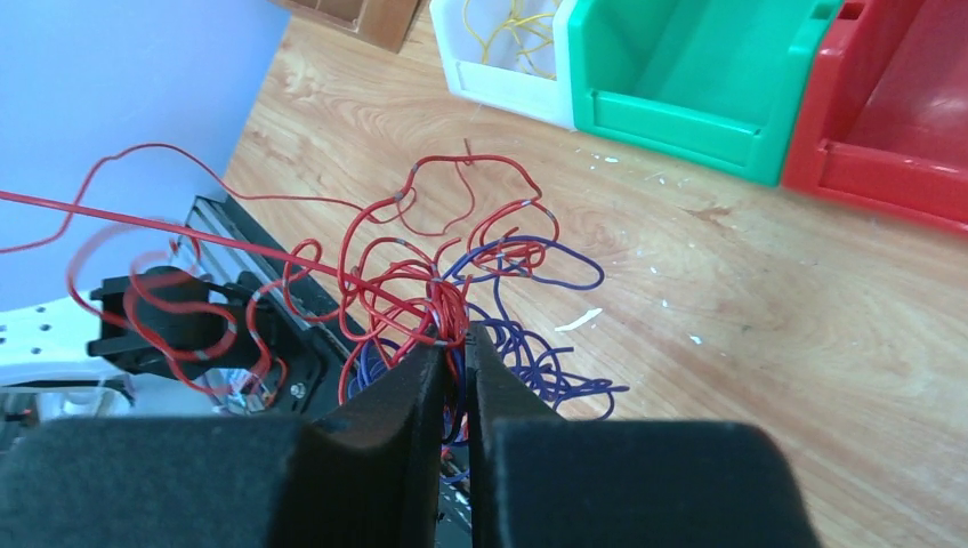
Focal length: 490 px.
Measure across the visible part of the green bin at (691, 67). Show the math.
True size ≈ 11.8 cm
Edges: (573, 93), (803, 93)
Apparent size = 803 - 573 = 230 px
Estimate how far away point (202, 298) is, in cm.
42.6
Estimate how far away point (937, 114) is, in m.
0.223
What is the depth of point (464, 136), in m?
0.403
